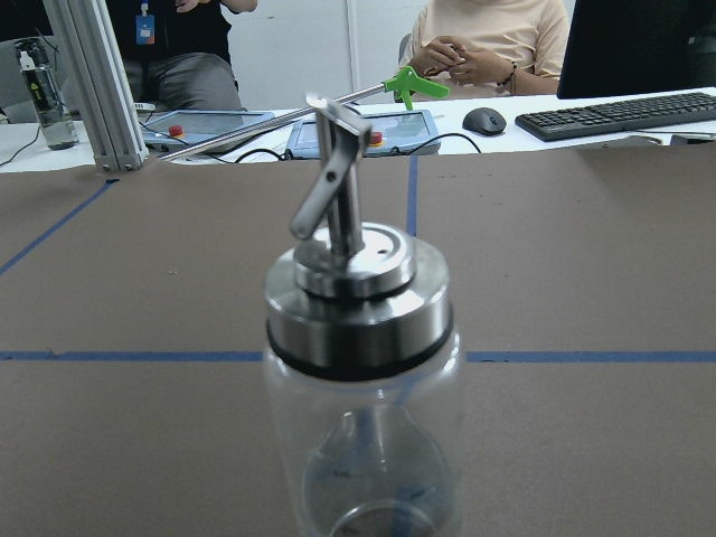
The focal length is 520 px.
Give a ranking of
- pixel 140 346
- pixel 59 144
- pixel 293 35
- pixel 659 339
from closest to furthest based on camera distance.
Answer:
pixel 659 339
pixel 140 346
pixel 59 144
pixel 293 35

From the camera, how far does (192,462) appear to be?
29.3 centimetres

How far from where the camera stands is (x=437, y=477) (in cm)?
15.2

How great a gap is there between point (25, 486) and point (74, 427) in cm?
4.2

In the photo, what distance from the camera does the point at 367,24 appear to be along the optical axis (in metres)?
2.363

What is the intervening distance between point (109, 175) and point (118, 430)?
490mm

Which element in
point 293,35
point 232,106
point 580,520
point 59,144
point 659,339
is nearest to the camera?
point 580,520

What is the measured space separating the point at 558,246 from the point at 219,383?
0.316m

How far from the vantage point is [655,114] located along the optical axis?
1.033 metres

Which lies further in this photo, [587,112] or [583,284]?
[587,112]

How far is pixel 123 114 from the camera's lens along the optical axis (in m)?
0.671

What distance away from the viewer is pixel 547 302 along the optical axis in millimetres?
400

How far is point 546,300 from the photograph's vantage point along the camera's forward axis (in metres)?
0.401

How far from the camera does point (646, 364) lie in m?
0.335

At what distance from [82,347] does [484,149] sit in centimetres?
80.3

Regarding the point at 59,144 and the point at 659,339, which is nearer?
the point at 659,339

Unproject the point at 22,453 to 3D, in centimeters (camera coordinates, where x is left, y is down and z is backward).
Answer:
(20.0, 11.1, -30.6)

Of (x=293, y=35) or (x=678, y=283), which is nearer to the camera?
(x=678, y=283)

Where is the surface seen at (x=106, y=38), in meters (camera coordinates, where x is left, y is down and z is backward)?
(0.309, -0.279, -0.630)

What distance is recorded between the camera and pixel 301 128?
109.8cm

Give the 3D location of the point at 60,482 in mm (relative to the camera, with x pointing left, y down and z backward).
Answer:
(166, 120, -287)

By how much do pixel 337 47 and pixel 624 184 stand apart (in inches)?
82.50

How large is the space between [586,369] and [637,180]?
34.1 cm
